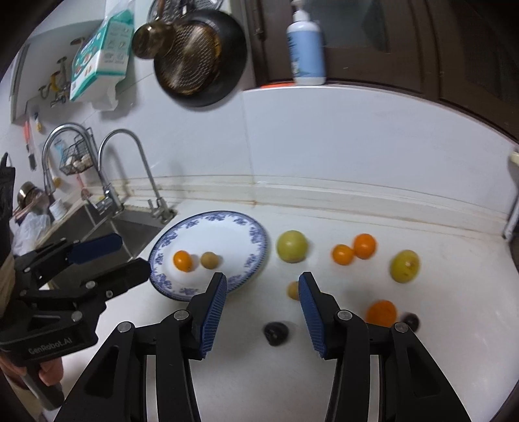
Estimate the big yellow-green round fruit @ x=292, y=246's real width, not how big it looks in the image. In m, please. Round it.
0.05 meters or so.

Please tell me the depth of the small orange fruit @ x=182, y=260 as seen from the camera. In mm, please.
I'd say 295 millimeters.

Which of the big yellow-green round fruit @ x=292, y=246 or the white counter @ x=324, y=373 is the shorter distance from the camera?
Pretty sure it's the white counter.

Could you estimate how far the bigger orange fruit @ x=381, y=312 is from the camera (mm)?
I'd say 182 millimeters.

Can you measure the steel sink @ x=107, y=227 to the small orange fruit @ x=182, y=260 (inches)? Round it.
Straight line: 17 inches.

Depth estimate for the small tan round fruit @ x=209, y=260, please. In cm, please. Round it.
30 centimeters.

